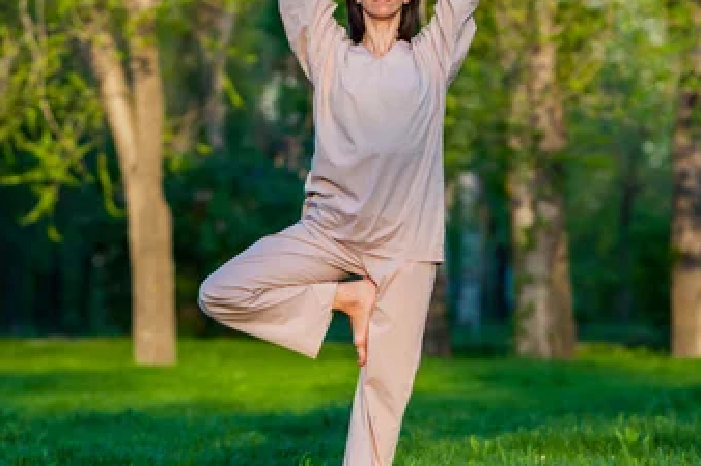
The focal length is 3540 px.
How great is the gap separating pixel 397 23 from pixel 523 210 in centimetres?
2898

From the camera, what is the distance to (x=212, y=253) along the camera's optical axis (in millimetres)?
66074

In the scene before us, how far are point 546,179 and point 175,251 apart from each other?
2518 cm

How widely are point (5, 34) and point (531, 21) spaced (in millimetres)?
6088

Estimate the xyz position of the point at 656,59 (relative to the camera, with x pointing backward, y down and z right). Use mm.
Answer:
(-42147, -2077, 3648)

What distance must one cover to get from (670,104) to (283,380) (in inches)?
998

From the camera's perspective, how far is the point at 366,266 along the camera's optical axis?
1435 cm

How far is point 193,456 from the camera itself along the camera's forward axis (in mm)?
20558

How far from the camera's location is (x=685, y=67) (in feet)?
132

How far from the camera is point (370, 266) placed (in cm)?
1430

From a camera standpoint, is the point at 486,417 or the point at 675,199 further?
the point at 675,199

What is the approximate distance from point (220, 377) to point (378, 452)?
74.4 feet

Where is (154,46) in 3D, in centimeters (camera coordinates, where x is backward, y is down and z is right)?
(-4277, -226, -237)

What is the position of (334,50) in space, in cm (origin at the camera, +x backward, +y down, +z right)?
(-1441, -74, -6)

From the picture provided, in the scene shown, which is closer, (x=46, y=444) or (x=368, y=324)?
(x=368, y=324)

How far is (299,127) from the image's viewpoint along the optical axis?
63271 millimetres

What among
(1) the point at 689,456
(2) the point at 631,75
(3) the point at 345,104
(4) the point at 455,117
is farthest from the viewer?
(2) the point at 631,75

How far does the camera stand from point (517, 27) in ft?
131

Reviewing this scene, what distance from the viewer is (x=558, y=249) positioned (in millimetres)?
43945

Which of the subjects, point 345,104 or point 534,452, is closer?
point 345,104

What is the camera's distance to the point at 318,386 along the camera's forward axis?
3391 centimetres

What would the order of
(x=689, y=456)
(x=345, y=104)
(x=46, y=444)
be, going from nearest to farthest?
(x=345, y=104)
(x=689, y=456)
(x=46, y=444)

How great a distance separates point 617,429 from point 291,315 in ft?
23.4
